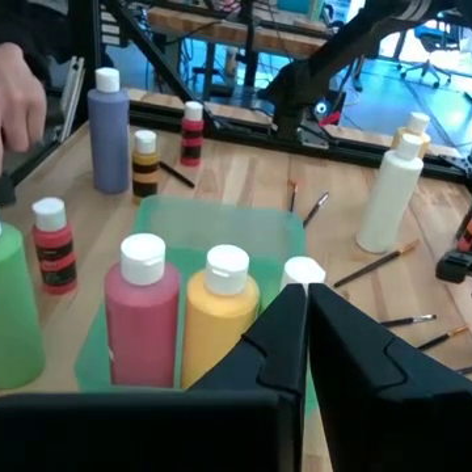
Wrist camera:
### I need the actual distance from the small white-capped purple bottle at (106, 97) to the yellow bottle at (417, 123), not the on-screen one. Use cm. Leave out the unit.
41.4

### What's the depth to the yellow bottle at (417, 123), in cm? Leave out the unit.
59.6

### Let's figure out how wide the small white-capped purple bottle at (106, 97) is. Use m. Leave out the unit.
0.045

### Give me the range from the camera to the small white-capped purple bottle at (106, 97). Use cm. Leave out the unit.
52.2

